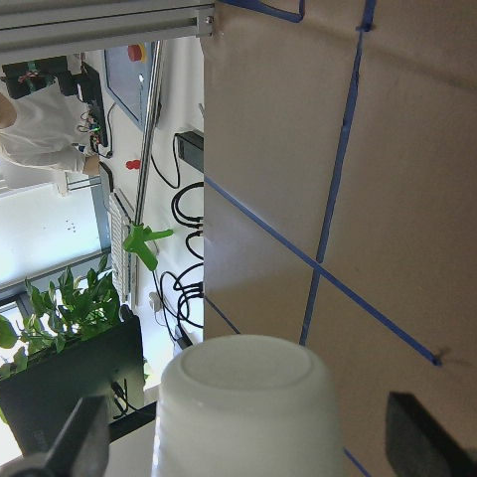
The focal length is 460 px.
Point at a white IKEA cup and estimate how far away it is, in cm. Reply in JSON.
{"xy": [245, 406], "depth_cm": 13.3}
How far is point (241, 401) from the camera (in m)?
0.133
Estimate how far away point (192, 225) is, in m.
0.820
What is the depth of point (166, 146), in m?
0.914
